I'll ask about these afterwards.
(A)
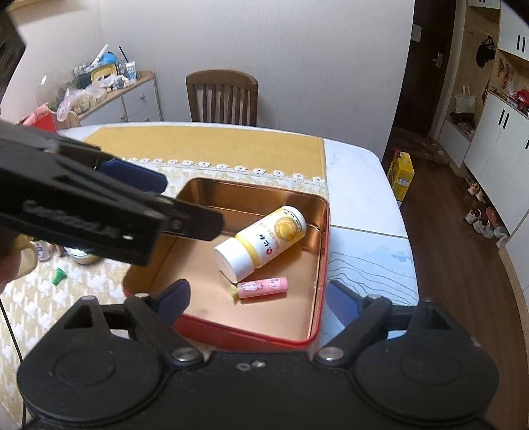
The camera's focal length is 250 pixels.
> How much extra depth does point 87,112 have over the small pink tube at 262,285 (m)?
My estimate is 0.466 meters.
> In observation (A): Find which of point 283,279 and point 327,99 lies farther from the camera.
Point 327,99 is farther.
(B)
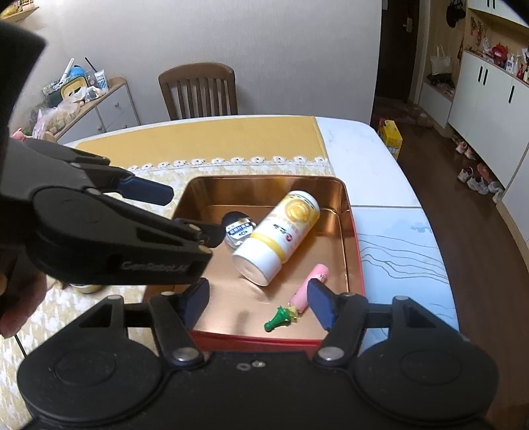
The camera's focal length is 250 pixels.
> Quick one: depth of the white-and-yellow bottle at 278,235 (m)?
Somewhere near 0.228 meters.
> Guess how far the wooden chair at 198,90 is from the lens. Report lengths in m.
Estimated at 1.021 meters.
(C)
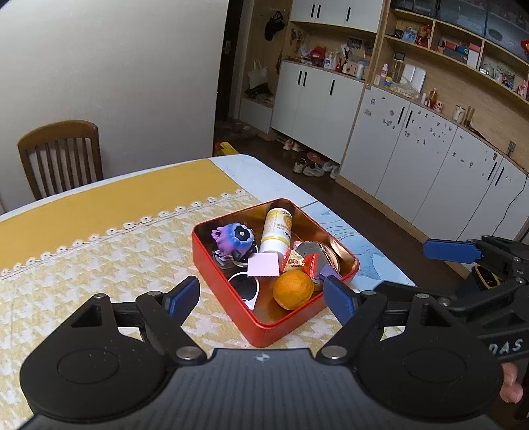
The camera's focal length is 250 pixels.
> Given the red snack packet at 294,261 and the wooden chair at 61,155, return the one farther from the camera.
The wooden chair is farther.
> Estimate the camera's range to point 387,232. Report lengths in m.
Maybe 1.732 meters.
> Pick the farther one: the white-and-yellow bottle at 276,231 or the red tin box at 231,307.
The white-and-yellow bottle is further away.
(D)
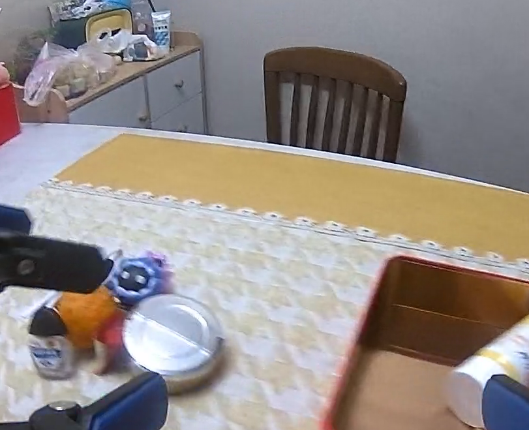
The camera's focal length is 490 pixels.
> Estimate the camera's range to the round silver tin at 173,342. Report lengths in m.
0.337 meters or so.
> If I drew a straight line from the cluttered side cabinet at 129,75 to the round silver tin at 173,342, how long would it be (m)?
About 0.889 meters.
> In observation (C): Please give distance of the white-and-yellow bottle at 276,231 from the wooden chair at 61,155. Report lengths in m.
1.063 meters
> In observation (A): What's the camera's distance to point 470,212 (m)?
I'd say 1.373 meters.
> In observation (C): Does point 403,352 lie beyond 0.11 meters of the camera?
no
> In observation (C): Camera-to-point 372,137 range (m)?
Point 372,137 sits about 1.771 meters away.
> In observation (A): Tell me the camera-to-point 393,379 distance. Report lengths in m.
Point 393,379 sits about 0.042 meters away.
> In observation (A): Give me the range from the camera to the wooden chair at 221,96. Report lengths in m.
The depth is 1.089 meters.
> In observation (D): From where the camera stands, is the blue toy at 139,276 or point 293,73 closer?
Going with the blue toy at 139,276.
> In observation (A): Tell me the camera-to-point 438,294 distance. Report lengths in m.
Depth: 1.021 meters.
